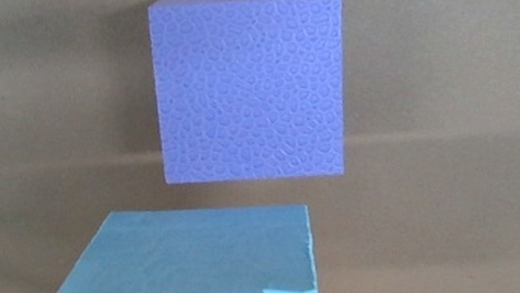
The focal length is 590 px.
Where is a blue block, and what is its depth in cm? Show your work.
Location: (247, 58)
Edges: (156, 88), (341, 77)
Size in the image = √((341 - 156)² + (88 - 77)²) = 185 px
Physical size ≈ 5.9 cm
Distance = focal length × physical size / size in the image = 590 × 5.9 / 185 = 18.8 cm
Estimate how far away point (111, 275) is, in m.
0.143
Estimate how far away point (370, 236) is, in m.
0.268
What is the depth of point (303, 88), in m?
0.186
